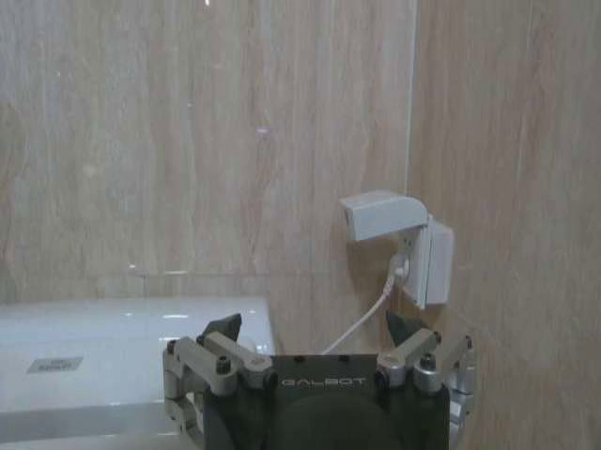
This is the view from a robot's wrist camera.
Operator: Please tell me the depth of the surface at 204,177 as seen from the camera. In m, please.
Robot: It's about 0.509 m away.
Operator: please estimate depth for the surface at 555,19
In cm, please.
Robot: It's about 31.3 cm away.
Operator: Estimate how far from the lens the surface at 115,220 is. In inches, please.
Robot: Its depth is about 20.0 in.
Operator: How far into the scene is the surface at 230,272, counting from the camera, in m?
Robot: About 0.537 m.
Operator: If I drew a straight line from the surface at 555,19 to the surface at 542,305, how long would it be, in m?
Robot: Estimated: 0.222 m.
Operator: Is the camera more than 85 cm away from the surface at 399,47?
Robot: no
